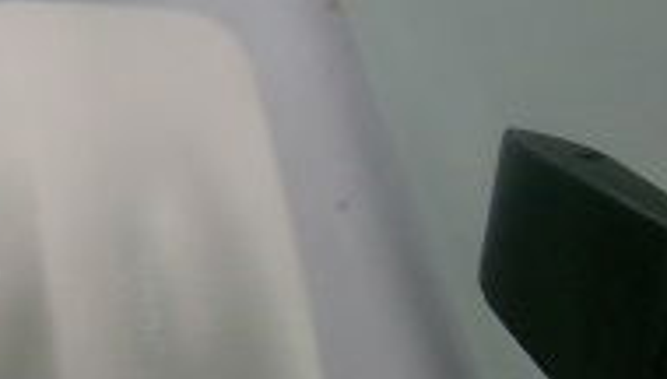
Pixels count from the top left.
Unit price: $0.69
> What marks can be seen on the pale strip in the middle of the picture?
A few small dark specks
> From the camera, how far is the point at (x=121, y=142)?
142 mm
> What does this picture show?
A blurry close-up shows a pale, round-cornered object on the left, a light surface with a few small specks, and part of a dark gripper finger on the right.
> Measure how far the surface at (x=577, y=243) and the point at (x=121, y=142) are from each other.
86 mm
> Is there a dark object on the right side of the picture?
Yes, there is.
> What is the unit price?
$0.69
